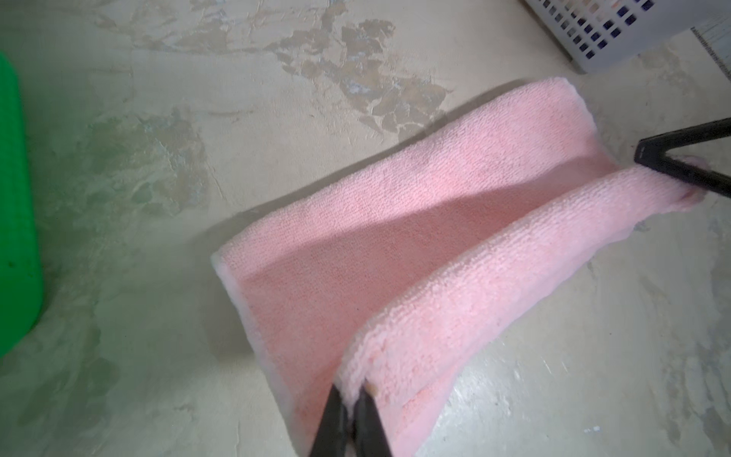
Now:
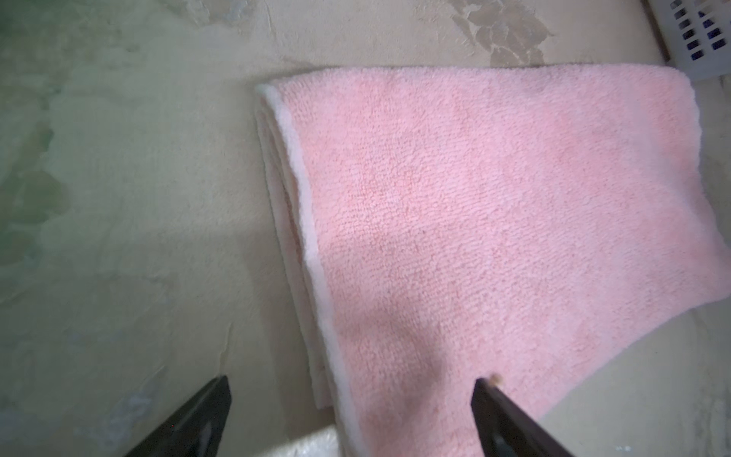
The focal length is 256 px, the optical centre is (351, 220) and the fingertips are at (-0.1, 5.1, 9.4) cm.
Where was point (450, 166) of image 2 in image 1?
[367, 251]
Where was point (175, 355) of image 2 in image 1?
[206, 455]
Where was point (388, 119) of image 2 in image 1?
[308, 237]
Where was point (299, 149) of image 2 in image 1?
[236, 287]
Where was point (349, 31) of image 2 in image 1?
[279, 170]
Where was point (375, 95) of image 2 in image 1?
[293, 225]
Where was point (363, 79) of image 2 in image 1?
[281, 219]
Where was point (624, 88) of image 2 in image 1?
[504, 117]
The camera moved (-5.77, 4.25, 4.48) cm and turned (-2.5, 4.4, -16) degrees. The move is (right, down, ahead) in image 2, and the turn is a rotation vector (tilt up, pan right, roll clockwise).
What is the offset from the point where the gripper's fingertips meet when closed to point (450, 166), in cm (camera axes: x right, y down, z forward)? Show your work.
Match in image 1: (367, 251)
Lens distortion: small
With the camera's turn undone = (367, 251) rotated by (2.5, -4.4, 16) degrees = (340, 240)
Shift in x = 340 - 450 = -110 px
Pixels from centre = 340 - 351 = -11 px
Depth = (focal length * move right - pixels from centre * move ahead) / shift = (256 * (-5.77) - (-11) * 4.48) / (-110) = (-1477.12 - (-49.28)) / (-110) = -1427.84 / (-110) = 13.0 cm
Right of the camera = (x - centre x) * depth / focal length = (450 - 351) * 13.0 / 256 = 5.0 cm
Down from the camera = (y - centre y) * depth / focal length = (166 - 220) * 13.0 / 256 = -2.7 cm
Offset = (right, down, depth) - fingertips = (5.0, -2.7, 13.0) - (-0.1, 5.1, 9.4) = (5.1, -7.8, 3.6) cm
Would the fingertips close on that exact spot? no
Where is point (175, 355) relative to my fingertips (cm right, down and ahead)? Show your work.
Match in image 1: (206, 455)
Lens distortion: small, but non-square pixels can throw off triangulation
Depth ~ 10.2 cm
Right of the camera ~ -7.0 cm
Down from the camera ~ 5.0 cm
Offset = (right, down, depth) - fingertips = (-7.0, 5.0, 10.2) - (-0.1, 5.1, 9.4) = (-6.9, -0.1, 0.8) cm
Would the fingertips close on that exact spot? no
